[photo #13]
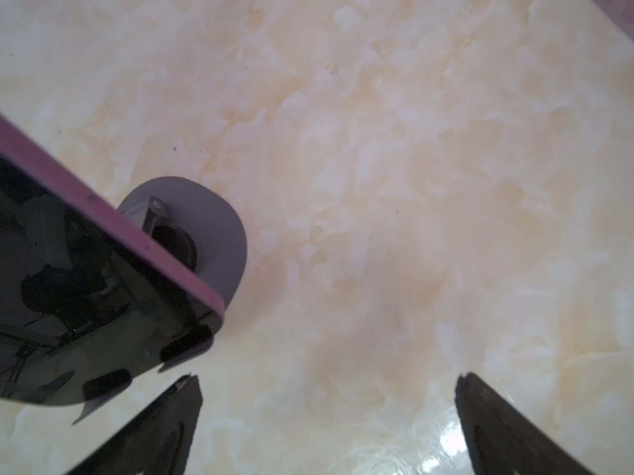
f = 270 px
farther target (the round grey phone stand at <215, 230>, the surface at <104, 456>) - the round grey phone stand at <215, 230>
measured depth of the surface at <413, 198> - 13.9 cm
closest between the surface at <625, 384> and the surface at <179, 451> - the surface at <179, 451>
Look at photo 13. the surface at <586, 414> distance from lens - 11.8 cm
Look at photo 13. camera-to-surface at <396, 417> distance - 12.7 cm
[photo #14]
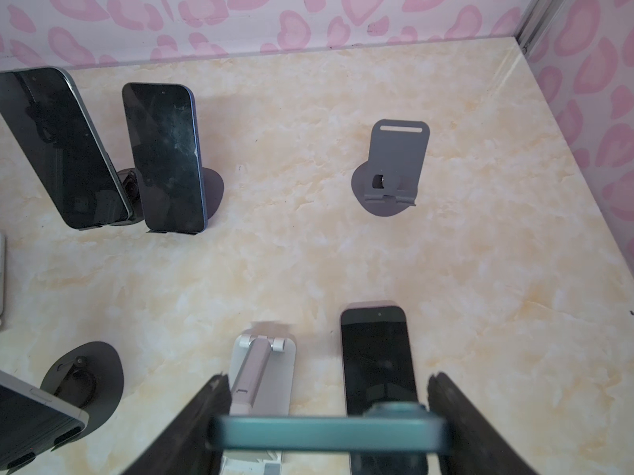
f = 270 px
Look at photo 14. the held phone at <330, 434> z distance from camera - 7.1 cm
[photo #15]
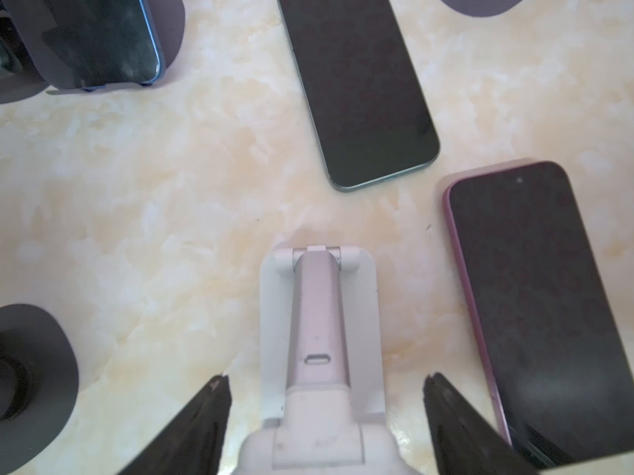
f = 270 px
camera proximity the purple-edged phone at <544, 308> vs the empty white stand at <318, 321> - the empty white stand
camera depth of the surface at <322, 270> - 12.0 cm
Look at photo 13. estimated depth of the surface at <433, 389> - 12.7 cm
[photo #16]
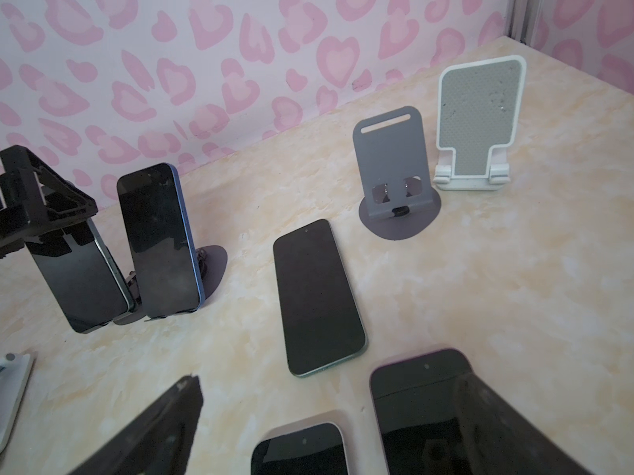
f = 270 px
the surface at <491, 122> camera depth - 23.6 cm
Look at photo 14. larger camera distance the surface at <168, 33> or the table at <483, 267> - the surface at <168, 33>
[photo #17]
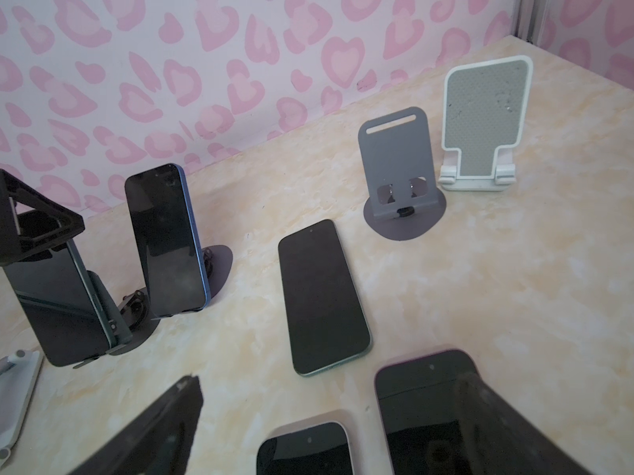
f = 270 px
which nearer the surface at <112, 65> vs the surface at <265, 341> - the surface at <265, 341>
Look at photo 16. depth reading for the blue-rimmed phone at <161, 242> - 28.4 cm
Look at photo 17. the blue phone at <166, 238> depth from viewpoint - 28.8 cm
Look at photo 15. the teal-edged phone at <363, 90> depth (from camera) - 16.8 cm
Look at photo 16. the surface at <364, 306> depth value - 23.9 cm
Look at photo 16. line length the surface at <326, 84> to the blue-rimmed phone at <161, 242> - 36.7 cm
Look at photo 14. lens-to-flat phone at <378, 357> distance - 26.9 cm
